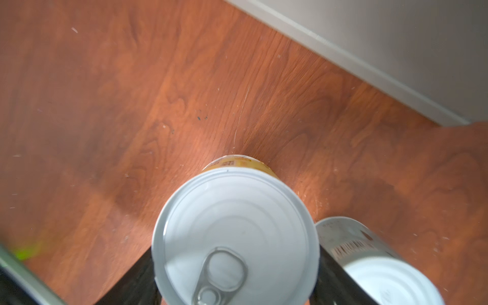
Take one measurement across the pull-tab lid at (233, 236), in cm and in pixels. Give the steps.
Real size ≈ 7.4 cm
Edges: (153, 236), (317, 236)
Size in pixels = 317 - 153 = 164 px
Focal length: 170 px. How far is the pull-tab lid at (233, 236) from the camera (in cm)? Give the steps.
Depth = focal length · real size / size in pixels = 170 · 7.4 / 164 = 7.7 cm
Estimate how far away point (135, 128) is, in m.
0.206
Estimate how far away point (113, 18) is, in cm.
20.4
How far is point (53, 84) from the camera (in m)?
0.221
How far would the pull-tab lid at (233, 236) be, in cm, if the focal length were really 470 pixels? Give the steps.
Depth = focal length · real size / size in pixels = 470 · 7.4 / 164 = 21.2 cm
